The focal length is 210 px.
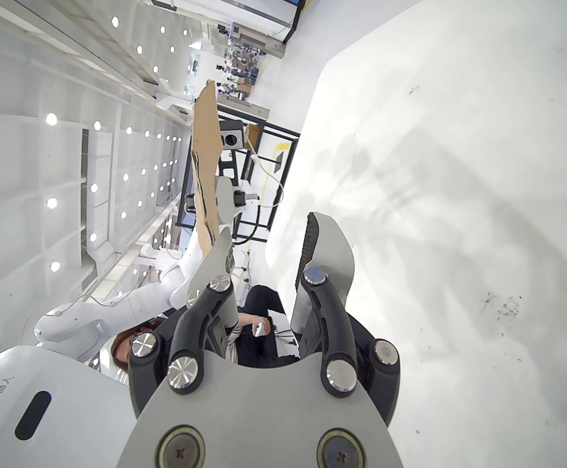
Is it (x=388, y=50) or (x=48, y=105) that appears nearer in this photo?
(x=388, y=50)

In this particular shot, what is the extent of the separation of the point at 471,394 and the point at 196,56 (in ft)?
21.032

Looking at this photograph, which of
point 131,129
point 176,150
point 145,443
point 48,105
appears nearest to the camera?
point 145,443

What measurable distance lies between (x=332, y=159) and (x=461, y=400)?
1.352 ft

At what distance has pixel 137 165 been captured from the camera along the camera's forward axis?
4895 millimetres

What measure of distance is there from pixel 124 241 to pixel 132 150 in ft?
6.781

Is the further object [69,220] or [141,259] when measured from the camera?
[141,259]

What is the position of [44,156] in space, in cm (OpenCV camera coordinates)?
(-324.6, -97.8, 281.7)

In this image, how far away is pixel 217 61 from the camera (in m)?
4.755

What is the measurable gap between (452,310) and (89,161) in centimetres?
498.9

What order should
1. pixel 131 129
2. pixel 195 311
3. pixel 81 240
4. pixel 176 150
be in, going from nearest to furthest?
1. pixel 195 311
2. pixel 81 240
3. pixel 131 129
4. pixel 176 150

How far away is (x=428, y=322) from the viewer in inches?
7.73

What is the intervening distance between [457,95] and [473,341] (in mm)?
237

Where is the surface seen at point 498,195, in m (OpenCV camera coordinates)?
(0.185, -0.024, 0.158)

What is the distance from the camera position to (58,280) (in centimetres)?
334.9

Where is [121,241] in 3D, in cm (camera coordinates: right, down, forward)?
(-346.5, 36.1, 476.8)

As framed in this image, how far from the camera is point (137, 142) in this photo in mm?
4725

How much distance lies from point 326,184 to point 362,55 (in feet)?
0.851

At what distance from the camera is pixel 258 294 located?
1.270 meters

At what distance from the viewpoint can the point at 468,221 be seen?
0.179 meters

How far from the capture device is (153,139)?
521.8 centimetres

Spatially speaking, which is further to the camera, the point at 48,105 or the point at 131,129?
the point at 131,129

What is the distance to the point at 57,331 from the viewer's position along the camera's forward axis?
42.0cm
